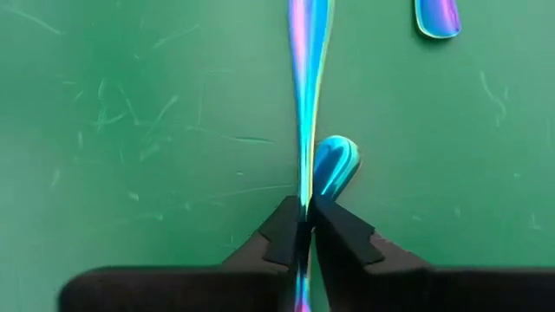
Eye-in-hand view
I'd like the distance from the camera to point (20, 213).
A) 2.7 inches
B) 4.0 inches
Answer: B)
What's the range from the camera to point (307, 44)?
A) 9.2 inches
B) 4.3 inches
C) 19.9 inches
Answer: B)
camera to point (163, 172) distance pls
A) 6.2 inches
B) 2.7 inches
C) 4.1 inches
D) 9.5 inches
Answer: C)
